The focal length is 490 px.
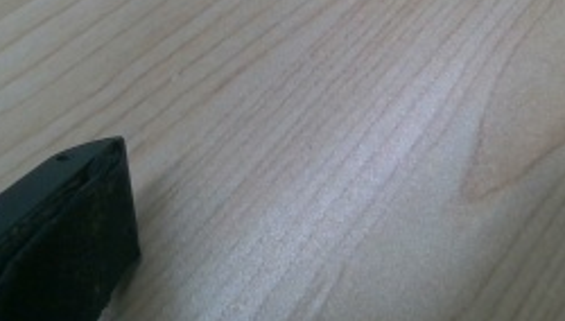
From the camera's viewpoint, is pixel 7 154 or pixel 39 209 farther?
pixel 7 154

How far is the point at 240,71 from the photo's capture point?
0.113 metres

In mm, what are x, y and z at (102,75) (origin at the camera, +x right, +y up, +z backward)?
(-41, 20, -116)

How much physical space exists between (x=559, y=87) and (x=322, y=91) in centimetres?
5.4

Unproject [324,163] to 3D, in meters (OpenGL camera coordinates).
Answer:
(0.009, -0.001, -0.103)

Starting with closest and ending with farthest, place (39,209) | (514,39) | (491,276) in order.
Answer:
(39,209)
(491,276)
(514,39)

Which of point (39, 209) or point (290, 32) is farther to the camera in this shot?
point (290, 32)

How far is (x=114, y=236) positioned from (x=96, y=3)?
0.070 metres

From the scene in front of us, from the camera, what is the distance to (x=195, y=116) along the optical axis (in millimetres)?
110

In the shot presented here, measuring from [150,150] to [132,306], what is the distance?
32mm

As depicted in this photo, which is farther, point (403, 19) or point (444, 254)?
point (403, 19)

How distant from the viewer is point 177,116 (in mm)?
110

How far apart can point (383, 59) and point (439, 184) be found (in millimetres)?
32

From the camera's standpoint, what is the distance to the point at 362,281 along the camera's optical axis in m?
0.093

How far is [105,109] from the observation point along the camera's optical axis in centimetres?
11.2

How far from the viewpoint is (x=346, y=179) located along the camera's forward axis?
10.1 cm

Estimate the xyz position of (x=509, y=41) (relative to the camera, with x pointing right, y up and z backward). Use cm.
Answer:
(5.4, 2.8, -11.1)

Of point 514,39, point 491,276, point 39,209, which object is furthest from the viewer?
point 514,39

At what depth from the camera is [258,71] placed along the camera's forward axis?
113 mm

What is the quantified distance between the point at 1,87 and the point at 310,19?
0.074m

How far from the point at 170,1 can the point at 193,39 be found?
14mm

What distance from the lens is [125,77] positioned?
11.5 centimetres

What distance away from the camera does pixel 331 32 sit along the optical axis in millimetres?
116
